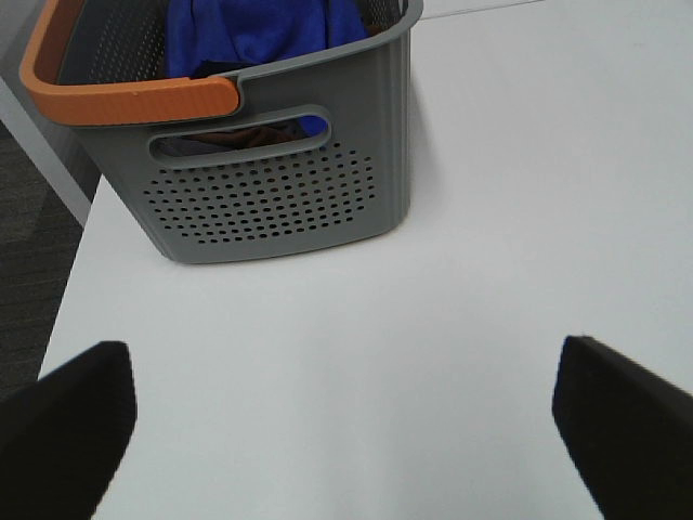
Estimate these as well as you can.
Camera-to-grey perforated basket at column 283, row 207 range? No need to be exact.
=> Seen from the camera, the grey perforated basket at column 283, row 207 lies at a depth of 41 cm.
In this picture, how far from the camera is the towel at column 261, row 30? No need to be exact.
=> The depth of the towel at column 261, row 30 is 55 cm.
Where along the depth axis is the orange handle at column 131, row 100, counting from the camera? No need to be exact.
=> The picture puts the orange handle at column 131, row 100 at a depth of 31 cm.
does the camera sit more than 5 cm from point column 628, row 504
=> Yes.
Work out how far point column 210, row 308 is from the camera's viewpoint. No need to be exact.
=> In camera coordinates, point column 210, row 308 has a depth of 44 cm.
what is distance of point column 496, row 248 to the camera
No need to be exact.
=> By my estimate, point column 496, row 248 is 44 cm from the camera.
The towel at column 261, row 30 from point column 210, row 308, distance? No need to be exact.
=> Going straight from the towel at column 261, row 30 to point column 210, row 308 covers 30 cm.
